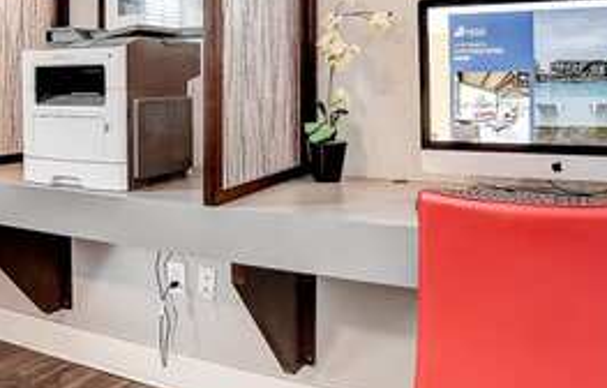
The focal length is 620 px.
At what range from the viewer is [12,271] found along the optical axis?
7.83 ft

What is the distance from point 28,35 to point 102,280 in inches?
40.4

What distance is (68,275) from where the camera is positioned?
2582 mm

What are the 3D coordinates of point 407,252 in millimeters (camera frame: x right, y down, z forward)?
(214, 114, 1430)

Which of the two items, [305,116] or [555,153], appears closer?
[555,153]

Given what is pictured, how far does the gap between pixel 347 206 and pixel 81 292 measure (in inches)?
57.0

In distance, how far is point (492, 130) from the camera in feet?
5.34

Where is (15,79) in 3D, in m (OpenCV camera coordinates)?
(-1.14, -0.45, 2.31)

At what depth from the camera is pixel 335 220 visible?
4.89 feet

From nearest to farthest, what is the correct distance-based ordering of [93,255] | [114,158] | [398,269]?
[398,269]
[114,158]
[93,255]

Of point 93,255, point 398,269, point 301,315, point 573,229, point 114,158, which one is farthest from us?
point 93,255

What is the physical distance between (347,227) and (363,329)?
705mm

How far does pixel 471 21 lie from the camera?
1.59 meters

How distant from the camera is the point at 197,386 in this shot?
93.7 inches

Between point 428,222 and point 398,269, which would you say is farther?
point 398,269

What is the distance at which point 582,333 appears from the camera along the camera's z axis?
3.84 ft

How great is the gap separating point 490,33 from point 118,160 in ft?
3.45

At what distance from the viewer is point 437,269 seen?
1231mm

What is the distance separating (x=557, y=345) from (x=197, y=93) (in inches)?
58.9

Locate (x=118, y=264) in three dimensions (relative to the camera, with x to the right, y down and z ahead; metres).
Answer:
(-0.74, 0.26, 2.48)

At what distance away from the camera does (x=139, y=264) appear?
2429 millimetres

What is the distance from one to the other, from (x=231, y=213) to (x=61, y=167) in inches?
24.3

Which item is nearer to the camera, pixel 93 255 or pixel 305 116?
pixel 305 116
